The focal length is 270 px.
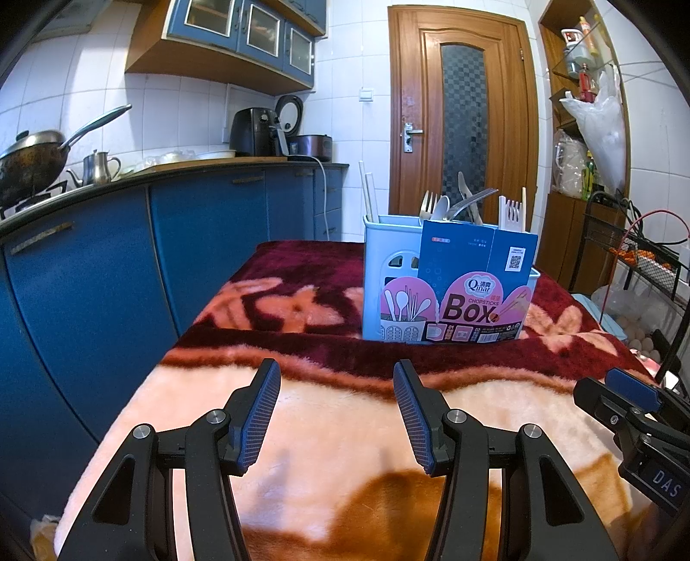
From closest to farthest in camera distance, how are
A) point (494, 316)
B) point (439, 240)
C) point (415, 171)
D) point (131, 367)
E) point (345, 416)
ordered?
1. point (345, 416)
2. point (439, 240)
3. point (494, 316)
4. point (131, 367)
5. point (415, 171)

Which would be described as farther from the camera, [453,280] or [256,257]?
[256,257]

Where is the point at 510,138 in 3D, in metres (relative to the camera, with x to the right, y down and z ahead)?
(0.939, -0.858, 1.049)

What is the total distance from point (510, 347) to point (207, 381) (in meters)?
0.293

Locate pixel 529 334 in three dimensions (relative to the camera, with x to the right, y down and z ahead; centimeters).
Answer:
(24.6, 5.0, 27.9)

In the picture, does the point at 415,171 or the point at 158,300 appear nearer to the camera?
the point at 158,300

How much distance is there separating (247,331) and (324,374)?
0.101m

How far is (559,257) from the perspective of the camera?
87.9cm

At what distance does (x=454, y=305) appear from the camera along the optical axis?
22.5 cm

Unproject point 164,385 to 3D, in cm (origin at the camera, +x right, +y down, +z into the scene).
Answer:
(-15.2, 7.8, 18.6)

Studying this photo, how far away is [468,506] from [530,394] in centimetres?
19.0

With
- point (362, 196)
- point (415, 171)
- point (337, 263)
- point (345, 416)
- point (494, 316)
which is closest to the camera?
point (345, 416)

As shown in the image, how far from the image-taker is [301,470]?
13.3 cm

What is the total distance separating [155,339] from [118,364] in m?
0.131

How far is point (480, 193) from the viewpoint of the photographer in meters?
0.201

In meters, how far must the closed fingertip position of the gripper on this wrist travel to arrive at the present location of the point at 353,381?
0.080

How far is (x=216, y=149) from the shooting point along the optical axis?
1137 millimetres

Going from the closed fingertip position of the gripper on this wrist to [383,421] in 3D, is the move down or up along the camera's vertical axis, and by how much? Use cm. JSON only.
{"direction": "down", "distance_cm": 5.2}

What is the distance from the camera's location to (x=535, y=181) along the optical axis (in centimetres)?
109.1

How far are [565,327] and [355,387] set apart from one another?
0.328 m

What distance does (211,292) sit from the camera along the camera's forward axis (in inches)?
29.02

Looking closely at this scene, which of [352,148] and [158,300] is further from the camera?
[352,148]

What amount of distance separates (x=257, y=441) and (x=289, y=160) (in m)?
1.204

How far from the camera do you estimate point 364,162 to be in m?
1.443

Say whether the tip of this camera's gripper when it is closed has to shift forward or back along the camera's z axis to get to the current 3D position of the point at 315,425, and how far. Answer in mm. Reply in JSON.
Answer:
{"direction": "forward", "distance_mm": 34}

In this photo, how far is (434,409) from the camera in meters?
0.081

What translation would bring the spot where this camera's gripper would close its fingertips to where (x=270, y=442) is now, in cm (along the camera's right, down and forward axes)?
(-4.5, 6.1, 2.0)
